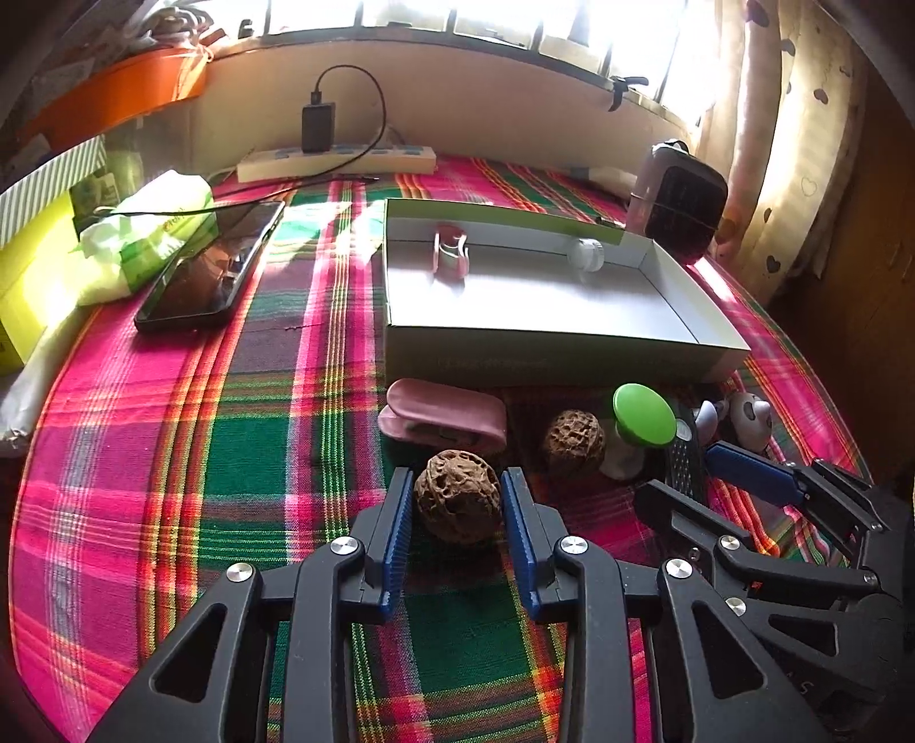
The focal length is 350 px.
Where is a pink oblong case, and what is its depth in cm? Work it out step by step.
Pixel: (443, 418)
Edges: (385, 406), (506, 431)
Size in the image = √((506 − 385)² + (431 − 406)²) = 124 px
True size ≈ 4.4 cm
Depth = focal length × true size / size in the image = 350 × 4.4 / 124 = 12.4 cm
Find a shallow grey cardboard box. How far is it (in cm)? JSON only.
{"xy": [548, 348], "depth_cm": 15.0}
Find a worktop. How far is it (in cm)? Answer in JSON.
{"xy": [171, 434], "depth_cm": 11.8}
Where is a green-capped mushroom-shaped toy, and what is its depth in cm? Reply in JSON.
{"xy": [643, 414], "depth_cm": 13.1}
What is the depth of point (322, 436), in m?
0.13
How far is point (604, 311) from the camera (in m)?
0.23
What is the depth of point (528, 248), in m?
0.26
